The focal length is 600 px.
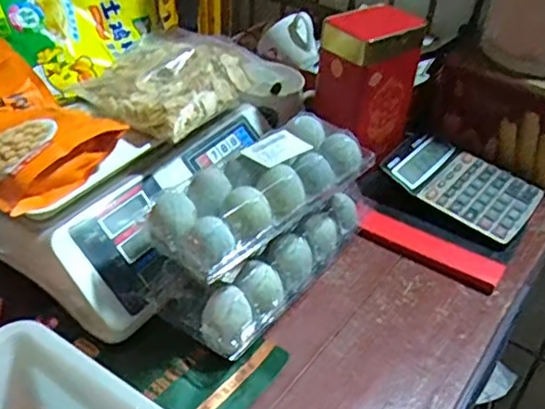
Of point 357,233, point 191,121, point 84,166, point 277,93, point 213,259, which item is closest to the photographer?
point 213,259

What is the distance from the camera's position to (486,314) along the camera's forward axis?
23.95 inches

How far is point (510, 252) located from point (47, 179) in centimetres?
48.4

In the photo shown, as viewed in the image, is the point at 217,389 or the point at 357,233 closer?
the point at 217,389

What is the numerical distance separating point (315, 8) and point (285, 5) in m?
0.073

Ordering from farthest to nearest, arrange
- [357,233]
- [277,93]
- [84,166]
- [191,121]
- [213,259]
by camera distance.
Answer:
[277,93]
[357,233]
[191,121]
[84,166]
[213,259]

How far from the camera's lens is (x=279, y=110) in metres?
0.779

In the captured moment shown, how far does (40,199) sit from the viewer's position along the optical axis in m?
0.526

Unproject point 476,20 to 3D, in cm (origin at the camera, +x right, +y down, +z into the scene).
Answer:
(31.4, -28.2, 93.1)

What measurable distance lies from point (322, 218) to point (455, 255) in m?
0.157

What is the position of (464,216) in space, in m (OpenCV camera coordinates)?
(0.221, 0.013, 0.697)

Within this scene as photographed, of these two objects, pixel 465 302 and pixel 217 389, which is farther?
pixel 465 302

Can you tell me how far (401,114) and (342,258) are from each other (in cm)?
21.4

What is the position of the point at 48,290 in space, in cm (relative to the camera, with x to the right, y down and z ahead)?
(-21.0, 8.0, 55.7)

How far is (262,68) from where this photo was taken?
31.10 inches

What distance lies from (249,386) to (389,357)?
0.136 m

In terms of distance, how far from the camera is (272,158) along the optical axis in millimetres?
561

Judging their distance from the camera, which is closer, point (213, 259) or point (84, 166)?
point (213, 259)

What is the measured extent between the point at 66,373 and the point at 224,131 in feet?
1.167

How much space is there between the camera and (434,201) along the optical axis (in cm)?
70.8

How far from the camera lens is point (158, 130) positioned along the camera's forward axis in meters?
0.617

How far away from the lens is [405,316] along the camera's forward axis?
596mm

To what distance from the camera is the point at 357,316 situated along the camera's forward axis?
591 mm
